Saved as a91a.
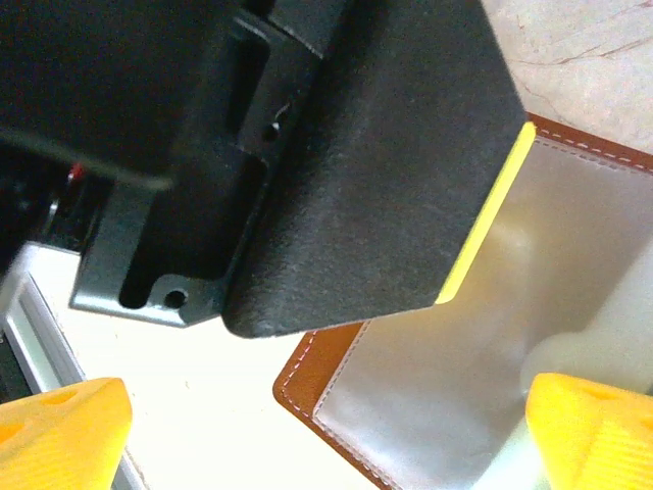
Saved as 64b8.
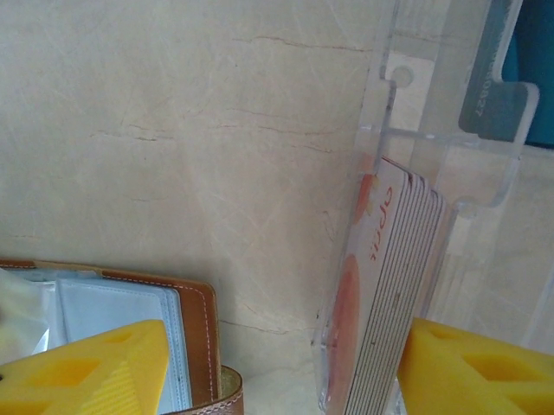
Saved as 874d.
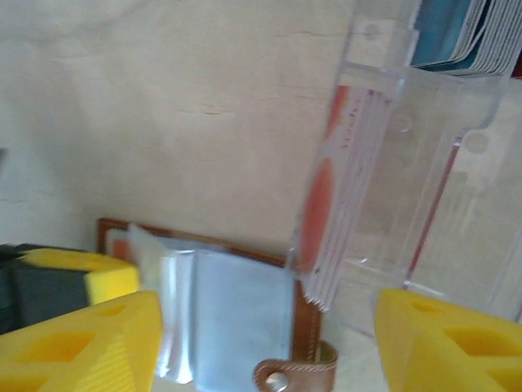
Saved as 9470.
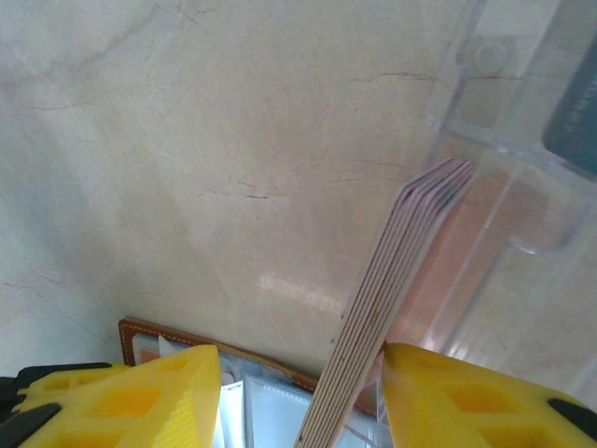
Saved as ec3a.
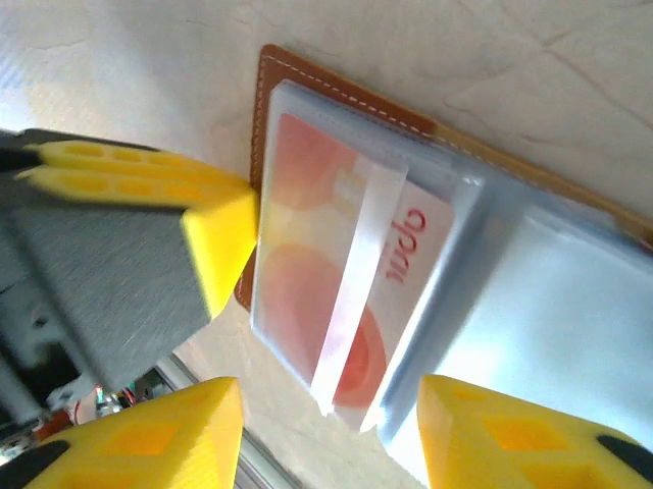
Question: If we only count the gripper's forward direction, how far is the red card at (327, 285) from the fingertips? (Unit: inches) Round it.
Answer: 1 in

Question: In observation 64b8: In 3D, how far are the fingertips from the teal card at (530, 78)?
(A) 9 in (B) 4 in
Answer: B

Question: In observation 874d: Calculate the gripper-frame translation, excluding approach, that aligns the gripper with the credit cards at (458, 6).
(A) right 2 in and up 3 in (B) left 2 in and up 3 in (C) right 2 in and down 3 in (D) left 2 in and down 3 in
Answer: A

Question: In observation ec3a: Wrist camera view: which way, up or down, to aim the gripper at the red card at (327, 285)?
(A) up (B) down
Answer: A

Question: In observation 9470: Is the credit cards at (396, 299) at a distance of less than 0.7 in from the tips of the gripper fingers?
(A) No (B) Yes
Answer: A

